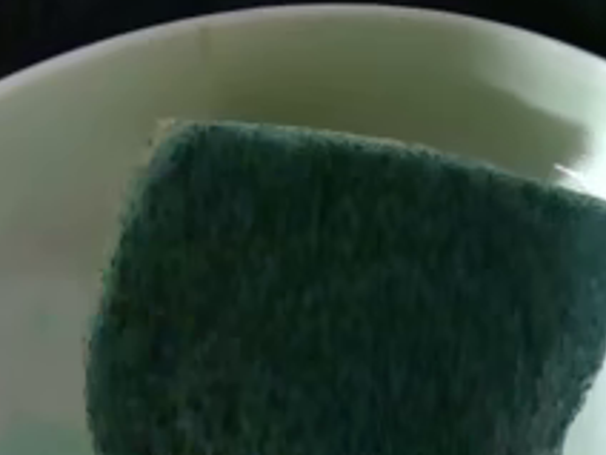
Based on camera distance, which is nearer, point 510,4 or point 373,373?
point 373,373

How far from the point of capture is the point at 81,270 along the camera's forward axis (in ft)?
0.390

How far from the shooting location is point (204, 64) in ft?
0.384

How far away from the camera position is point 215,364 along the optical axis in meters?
0.116

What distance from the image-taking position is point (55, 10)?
0.128 metres

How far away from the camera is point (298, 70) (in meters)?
0.123

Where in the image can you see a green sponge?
(358, 442)

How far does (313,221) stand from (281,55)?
0.071 feet

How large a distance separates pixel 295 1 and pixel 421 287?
0.155 ft

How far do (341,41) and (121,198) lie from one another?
0.034 metres

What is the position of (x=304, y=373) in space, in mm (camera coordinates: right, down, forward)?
(0, 18, 115)

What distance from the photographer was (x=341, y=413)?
11.5 centimetres

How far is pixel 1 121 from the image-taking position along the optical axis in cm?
10.9

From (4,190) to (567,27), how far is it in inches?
3.36

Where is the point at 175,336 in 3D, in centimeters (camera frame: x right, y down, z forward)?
(-1.5, 1.3, 11.6)

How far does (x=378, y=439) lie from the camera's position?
0.114 m
